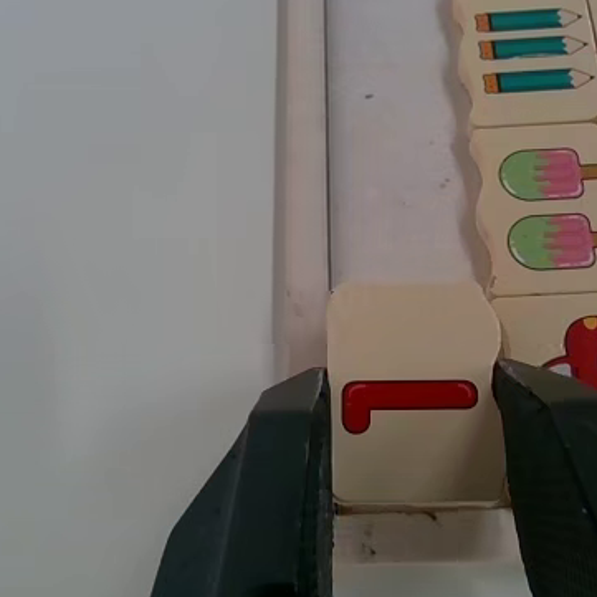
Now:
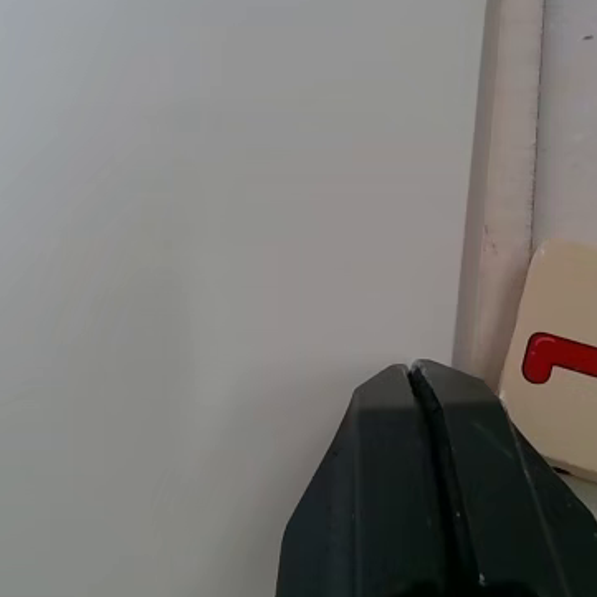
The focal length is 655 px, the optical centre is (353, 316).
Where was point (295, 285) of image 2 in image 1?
[118, 366]
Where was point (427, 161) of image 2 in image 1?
[232, 230]
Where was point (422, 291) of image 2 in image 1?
[237, 358]
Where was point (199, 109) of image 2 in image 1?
[5, 197]
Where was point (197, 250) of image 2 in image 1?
[18, 343]
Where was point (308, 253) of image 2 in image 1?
[127, 333]
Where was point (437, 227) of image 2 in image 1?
[246, 294]
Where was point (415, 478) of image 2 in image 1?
on the gripper
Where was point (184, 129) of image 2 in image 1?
out of view
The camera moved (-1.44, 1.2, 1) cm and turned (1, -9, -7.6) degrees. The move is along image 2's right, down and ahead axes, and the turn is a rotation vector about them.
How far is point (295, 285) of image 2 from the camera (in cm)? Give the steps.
Same point in image 1: (118, 366)
Lens distortion: small
Without the rotation = (118, 366) rotated by (-1, 9, 7.6) degrees = (223, 352)
Disparity in x = 223 − 295 = -72 px
Pixels from centre = 223 − 353 = -130 px
Depth = (focal length × move right − pixels from centre × move ahead) / disparity = (655 × (-1.44) − (-130) × 1) / (-72) = (-943.2 − (-130)) / (-72) = -813.2 / (-72) = 11.3 cm
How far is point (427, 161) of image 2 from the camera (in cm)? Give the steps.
Same point in image 1: (232, 230)
Lens distortion: small
Without the rotation = (232, 230) rotated by (-1, 9, 7.6) degrees = (347, 235)
Disparity in x = 347 − 427 = -80 px
Pixels from centre = 347 − 353 = -6 px
Depth = (focal length × move right − pixels from centre × move ahead) / disparity = (655 × (-1.44) − (-6) × 1) / (-80) = (-943.2 − (-6)) / (-80) = -937.2 / (-80) = 11.7 cm
